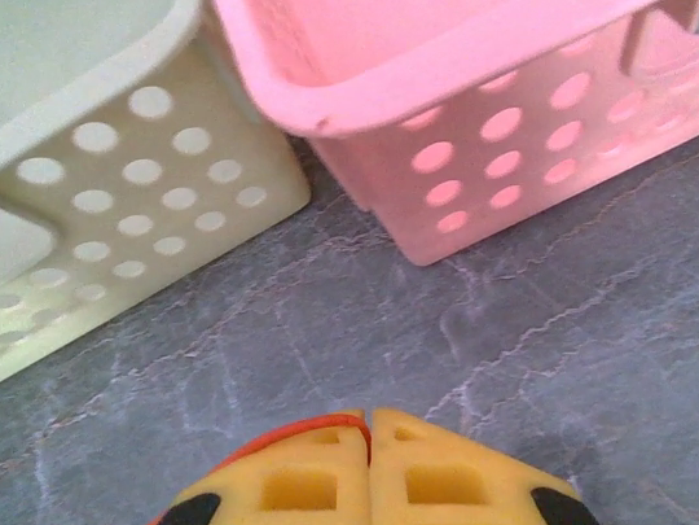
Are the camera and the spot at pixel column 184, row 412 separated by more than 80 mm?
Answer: Yes
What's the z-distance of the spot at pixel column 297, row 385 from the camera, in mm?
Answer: The depth of the spot at pixel column 297, row 385 is 149 mm.
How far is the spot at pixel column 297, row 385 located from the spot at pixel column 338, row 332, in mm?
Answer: The vector from the spot at pixel column 297, row 385 to the spot at pixel column 338, row 332 has a length of 19 mm.
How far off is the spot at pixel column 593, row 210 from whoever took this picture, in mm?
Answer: Relative to the camera, the spot at pixel column 593, row 210 sits at a depth of 139 mm.
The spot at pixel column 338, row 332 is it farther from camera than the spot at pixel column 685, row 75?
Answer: Yes
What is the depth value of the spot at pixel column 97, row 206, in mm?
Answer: Judging by eye, the spot at pixel column 97, row 206 is 126 mm from the camera.
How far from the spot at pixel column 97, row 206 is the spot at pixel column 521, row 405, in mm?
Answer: The spot at pixel column 521, row 405 and the spot at pixel column 97, row 206 are 116 mm apart.
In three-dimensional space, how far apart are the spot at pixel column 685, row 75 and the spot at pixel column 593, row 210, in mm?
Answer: In the real scene, the spot at pixel column 685, row 75 and the spot at pixel column 593, row 210 are separated by 44 mm, point to point.
